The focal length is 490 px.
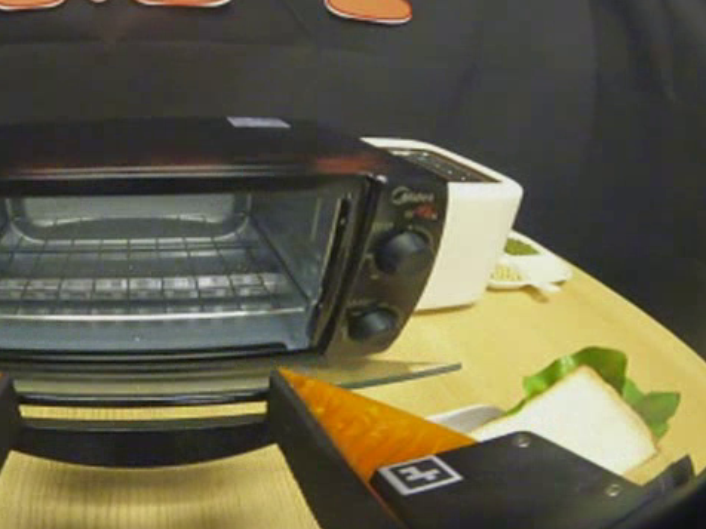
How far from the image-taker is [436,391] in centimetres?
41.2

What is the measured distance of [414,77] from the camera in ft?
2.613

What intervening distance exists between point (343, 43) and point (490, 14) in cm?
33.3

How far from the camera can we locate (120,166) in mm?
252

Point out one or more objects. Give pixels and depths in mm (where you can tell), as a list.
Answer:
- toaster oven [150, 257]
- white appliance [466, 221]: 453 mm
- sandwich [579, 414]
- dark handle bar [141, 437]

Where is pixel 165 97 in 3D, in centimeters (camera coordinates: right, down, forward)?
(-27.1, -29.5, 65.7)

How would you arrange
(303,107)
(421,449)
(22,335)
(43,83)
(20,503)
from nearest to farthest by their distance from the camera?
(421,449) → (20,503) → (22,335) → (43,83) → (303,107)

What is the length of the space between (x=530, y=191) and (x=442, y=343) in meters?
0.660

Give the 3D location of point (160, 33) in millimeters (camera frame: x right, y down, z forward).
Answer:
(-258, -399, 606)

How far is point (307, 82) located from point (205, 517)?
70.0 centimetres

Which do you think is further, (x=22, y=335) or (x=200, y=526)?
(x=22, y=335)

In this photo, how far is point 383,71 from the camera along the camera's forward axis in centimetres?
77.1

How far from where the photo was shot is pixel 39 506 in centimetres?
21.1

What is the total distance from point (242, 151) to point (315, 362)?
0.591ft

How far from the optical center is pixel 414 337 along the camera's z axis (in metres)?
0.485

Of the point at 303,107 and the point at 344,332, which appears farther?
the point at 303,107

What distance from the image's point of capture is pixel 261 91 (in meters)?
0.710

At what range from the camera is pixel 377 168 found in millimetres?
320
